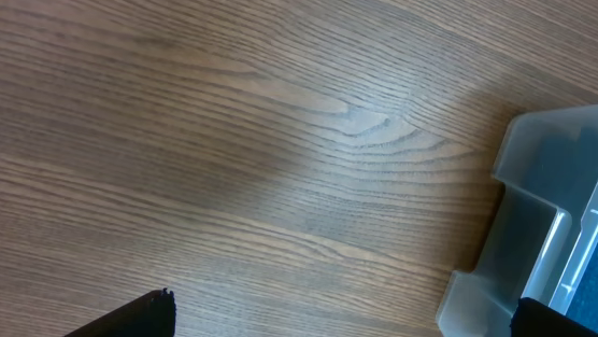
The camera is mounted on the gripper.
Prompt: fingertips—the container near x=570, y=148 distance? Tell me briefly.
Response: Looks like 10 inches.

